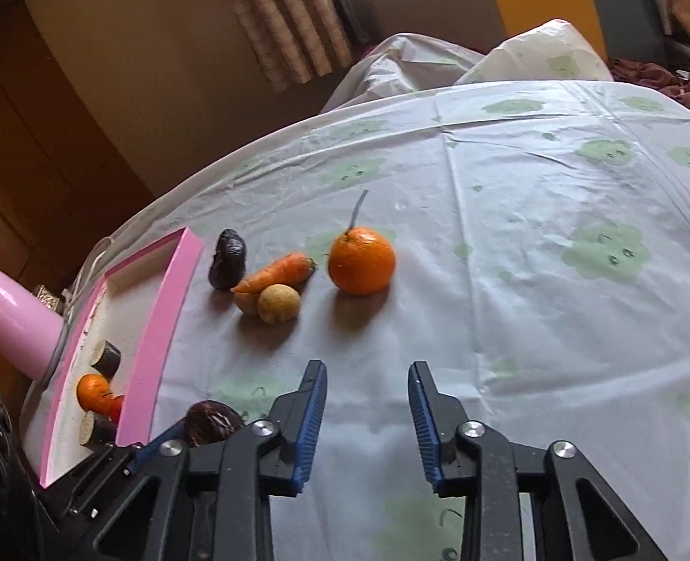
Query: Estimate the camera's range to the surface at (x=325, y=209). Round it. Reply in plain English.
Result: Relative to the camera, the surface at (x=325, y=209) sits at a depth of 0.26 m.
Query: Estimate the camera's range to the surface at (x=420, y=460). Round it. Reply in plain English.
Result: Relative to the camera, the surface at (x=420, y=460) sits at a depth of 0.12 m.
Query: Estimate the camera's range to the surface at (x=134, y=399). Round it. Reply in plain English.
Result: Relative to the camera, the surface at (x=134, y=399) sits at a depth of 0.18 m.
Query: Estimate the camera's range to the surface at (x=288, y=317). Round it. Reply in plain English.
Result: Relative to the camera, the surface at (x=288, y=317) sits at a depth of 0.19 m.
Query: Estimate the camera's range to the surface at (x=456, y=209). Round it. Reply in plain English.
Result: Relative to the camera, the surface at (x=456, y=209) sits at a depth of 0.20 m.
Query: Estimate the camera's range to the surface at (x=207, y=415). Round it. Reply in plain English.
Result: Relative to the camera, the surface at (x=207, y=415) sits at a depth of 0.14 m.
